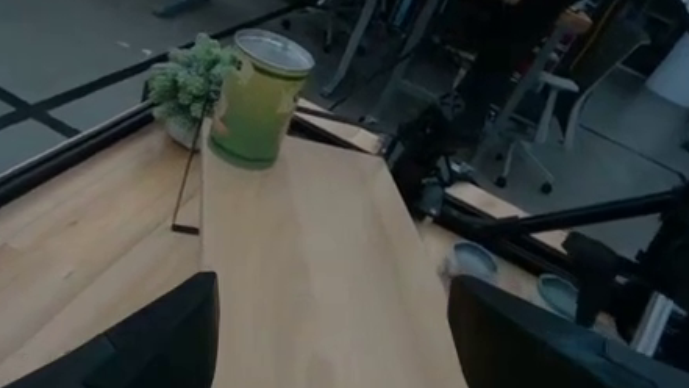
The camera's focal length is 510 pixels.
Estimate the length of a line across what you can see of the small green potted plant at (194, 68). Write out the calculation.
Actual size ~ 12.9 cm
Endpoints: (164, 122), (212, 39)
Size in the image = sqrt((212 - 164)**2 + (122 - 39)**2) = 96 px
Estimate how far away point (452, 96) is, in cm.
68.4
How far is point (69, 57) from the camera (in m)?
2.666
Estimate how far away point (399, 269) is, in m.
0.412
